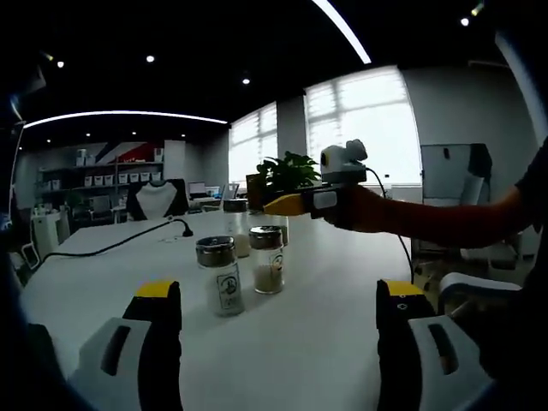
Q1. Give me the range from the camera to the labelled bottle @ 218,275. (in m)
A1. Depth: 0.16 m.

Q2. What is the true 3D distance from the potted plant @ 286,172 to the labelled bottle @ 218,275 in m?
A2. Around 0.92 m, point to point.

Q3. If you measured straight from pixel 317,105 to pixel 187,310 with a ruler, what would you get in m?
A3. The distance is about 3.05 m.

Q4. I'm trying to tell which is farther from the camera, the potted plant @ 286,172 or pixel 420,133.
A4. That's pixel 420,133.

Q5. What's the depth to pixel 136,220 in m?
A5. It's 0.90 m away.

Q6. Work out which of pixel 187,310 and pixel 239,157 is closer to the camera.
A6. The nearer one is pixel 187,310.

Q7. What's the depth of pixel 317,105 in this frame in m?
A7. That's 2.57 m.

Q8. Is the camera more than 3 m away from pixel 391,138?
A8. No

